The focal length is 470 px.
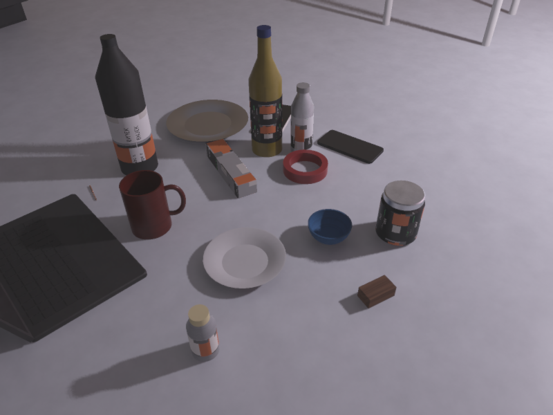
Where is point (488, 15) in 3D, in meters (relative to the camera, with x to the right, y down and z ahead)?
(0.851, -0.771, 1.877)

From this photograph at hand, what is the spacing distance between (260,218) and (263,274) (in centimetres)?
16.3

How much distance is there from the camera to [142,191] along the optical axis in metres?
0.95

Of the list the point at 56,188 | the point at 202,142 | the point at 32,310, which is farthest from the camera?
the point at 202,142

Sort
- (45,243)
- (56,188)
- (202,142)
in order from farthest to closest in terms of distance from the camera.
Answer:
1. (202,142)
2. (56,188)
3. (45,243)

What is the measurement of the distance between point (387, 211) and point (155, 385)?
0.49m

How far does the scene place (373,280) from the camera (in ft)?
2.67

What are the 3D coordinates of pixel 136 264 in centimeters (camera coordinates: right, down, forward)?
(-25.9, 10.5, 86.4)

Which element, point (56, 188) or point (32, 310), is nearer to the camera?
point (32, 310)

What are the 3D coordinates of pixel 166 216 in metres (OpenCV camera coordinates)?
(-0.218, 0.019, 0.928)

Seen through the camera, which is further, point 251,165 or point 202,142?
point 202,142

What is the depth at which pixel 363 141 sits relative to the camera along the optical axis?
1.18 metres

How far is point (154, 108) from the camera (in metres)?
1.33

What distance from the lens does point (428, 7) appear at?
6.428 ft

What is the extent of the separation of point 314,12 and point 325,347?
5.154 ft

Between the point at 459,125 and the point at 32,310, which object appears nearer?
the point at 32,310

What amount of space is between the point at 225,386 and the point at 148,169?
575mm

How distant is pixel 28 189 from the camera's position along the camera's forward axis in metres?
1.06

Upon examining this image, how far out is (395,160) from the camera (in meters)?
1.13

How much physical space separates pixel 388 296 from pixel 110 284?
1.603 feet

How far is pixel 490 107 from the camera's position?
131.6 centimetres

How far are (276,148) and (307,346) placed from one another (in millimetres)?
537

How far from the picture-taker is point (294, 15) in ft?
6.23
